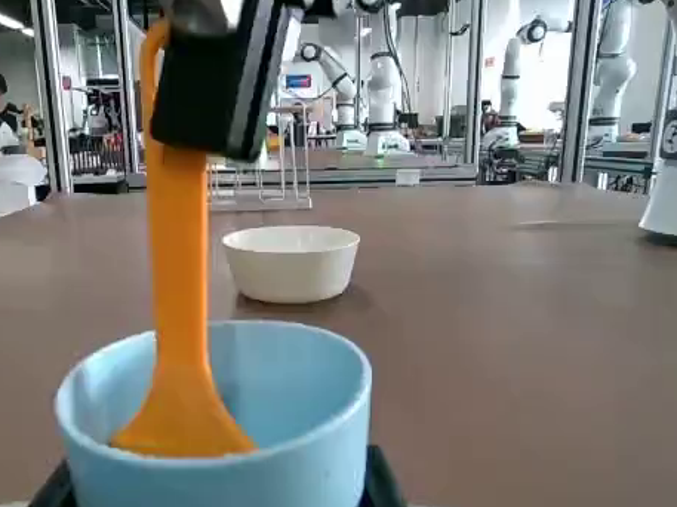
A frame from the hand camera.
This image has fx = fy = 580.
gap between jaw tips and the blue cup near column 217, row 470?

About 5.9 centimeters

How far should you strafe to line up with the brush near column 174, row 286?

1.0 centimeters left

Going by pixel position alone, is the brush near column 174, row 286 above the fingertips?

Yes

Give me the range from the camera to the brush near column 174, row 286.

About 12.3 centimeters

